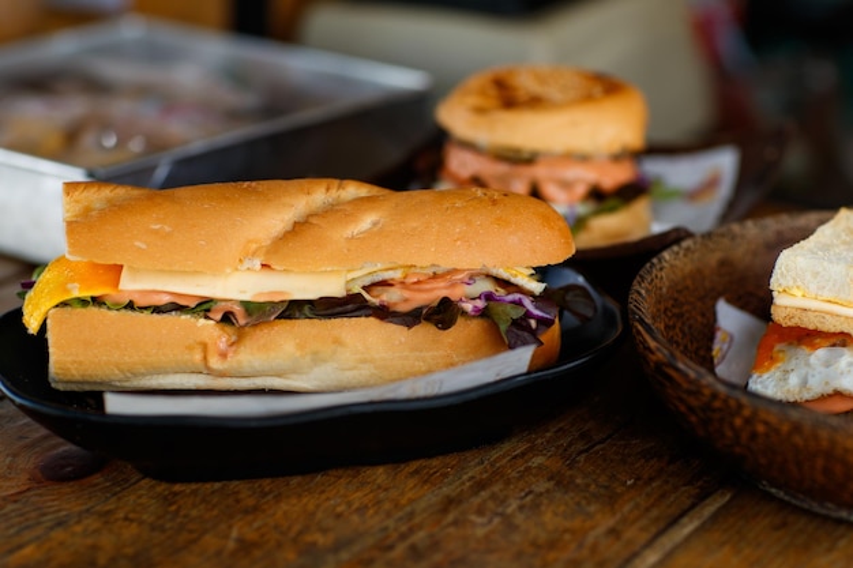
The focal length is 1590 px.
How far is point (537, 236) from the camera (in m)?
0.545
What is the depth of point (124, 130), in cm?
80.8
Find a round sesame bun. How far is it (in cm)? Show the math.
Location: (545, 112)
Edges: (439, 106), (646, 117)
Span in pixels = √((646 − 439)² + (117 − 106)²) = 207 px
True span ≈ 9.4 cm
Distance from the camera = focal length × true span / span in pixels = 1590 × 9.4 / 207 = 72.2 cm
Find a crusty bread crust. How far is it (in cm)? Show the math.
Location: (260, 349)
Edges: (52, 353), (559, 345)
Span in pixels = √((559 − 52)² + (353 − 345)²) = 507 px
True span ≈ 17.0 cm
Distance from the camera = focal length × true span / span in pixels = 1590 × 17.0 / 507 = 53.3 cm
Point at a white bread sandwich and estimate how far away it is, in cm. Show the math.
Location: (289, 286)
Edges: (27, 298), (571, 254)
Span in pixels = √((571 − 27)² + (298 − 254)²) = 546 px
True span ≈ 18.3 cm
Distance from the camera = focal length × true span / span in pixels = 1590 × 18.3 / 546 = 53.3 cm
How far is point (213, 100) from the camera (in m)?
0.895
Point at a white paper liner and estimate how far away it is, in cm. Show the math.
Location: (320, 399)
Edges: (108, 412), (525, 371)
Span in pixels = √((525 − 108)² + (412 − 371)²) = 419 px
True span ≈ 13.3 cm
Distance from the camera = focal length × true span / span in pixels = 1590 × 13.3 / 419 = 50.5 cm
